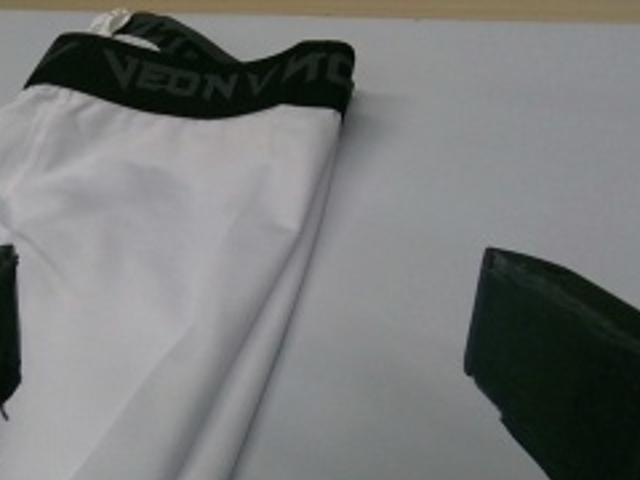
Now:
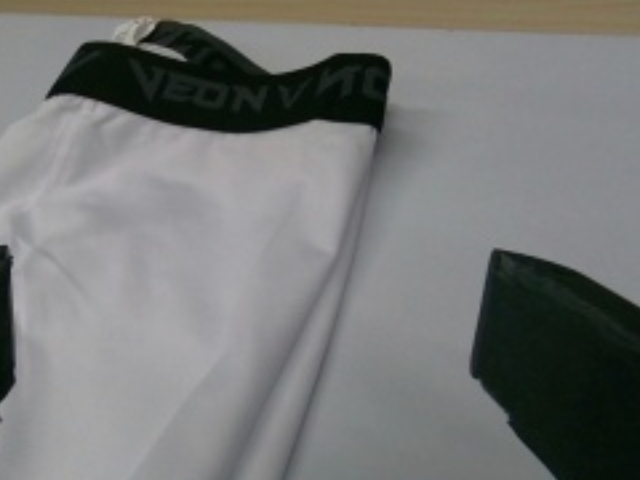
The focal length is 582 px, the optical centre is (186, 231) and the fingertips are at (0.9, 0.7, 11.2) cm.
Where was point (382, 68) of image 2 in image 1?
[346, 54]
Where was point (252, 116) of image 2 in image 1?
[221, 102]
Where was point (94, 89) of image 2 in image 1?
[70, 78]
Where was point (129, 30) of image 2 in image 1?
[104, 22]
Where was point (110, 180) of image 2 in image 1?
[86, 166]
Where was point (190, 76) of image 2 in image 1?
[163, 65]
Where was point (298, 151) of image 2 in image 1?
[265, 135]
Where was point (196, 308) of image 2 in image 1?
[165, 284]
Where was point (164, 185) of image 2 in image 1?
[137, 170]
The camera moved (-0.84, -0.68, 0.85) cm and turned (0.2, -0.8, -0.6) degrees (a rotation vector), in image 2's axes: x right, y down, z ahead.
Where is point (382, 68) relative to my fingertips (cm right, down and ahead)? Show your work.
Same point in image 1: (346, 54)
Lens distortion: small
With the camera's turn undone = (346, 54) rotated by (-0.2, 0.8, 0.6) degrees = (356, 57)
Parallax in x = 356 - 382 = -26 px
Pixels from centre = 356 - 186 = 170 px
Depth = (focal length · move right - pixels from centre · move ahead) / parallax = (582 · (-0.84) - 170 · 0.85) / (-26) = (-488.88 - 144.5) / (-26) = -633.38 / (-26) = 24.4 cm
Right of the camera ≈ 8.3 cm
Down from the camera ≈ -6.9 cm
From the fingertips = (right, down, depth) - fingertips = (8.3, -6.9, 24.4) - (0.9, 0.7, 11.2) = (7.4, -7.6, 13.2) cm
Between the fingers? no
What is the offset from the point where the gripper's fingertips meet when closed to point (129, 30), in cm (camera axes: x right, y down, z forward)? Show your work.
Same point in image 1: (104, 22)
Lens distortion: small
With the camera's turn undone = (104, 22) rotated by (-0.2, 0.8, 0.6) degrees = (115, 24)
Parallax in x = 115 - 129 = -14 px
Pixels from centre = 115 - 186 = -71 px
Depth = (focal length · move right - pixels from centre · move ahead) / parallax = (582 · (-0.84) - (-71) · 0.85) / (-14) = (-488.88 - (-60.35)) / (-14) = -428.53 / (-14) = 30.6 cm
Right of the camera = (x - centre x) · depth / focal length = (129 - 186) · 30.6 / 582 = -3.0 cm
Down from the camera = (y - centre y) · depth / focal length = (30 - 231) · 30.6 / 582 = -10.6 cm
From the fingertips = (right, down, depth) - fingertips = (-3.0, -10.6, 30.6) - (0.9, 0.7, 11.2) = (-3.9, -11.3, 19.4) cm
Between the fingers? no
